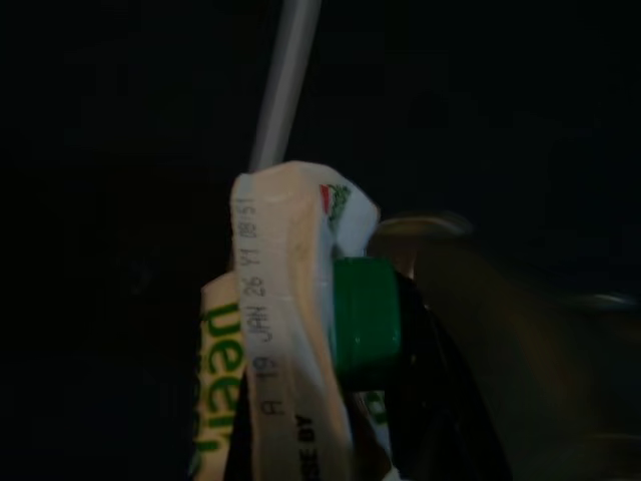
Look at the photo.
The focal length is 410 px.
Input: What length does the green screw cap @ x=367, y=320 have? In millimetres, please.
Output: Approximately 26 mm
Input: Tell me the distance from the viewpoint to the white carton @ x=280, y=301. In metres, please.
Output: Approximately 0.07 m
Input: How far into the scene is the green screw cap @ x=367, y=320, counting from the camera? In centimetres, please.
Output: Approximately 8 cm
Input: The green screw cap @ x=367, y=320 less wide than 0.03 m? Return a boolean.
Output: True
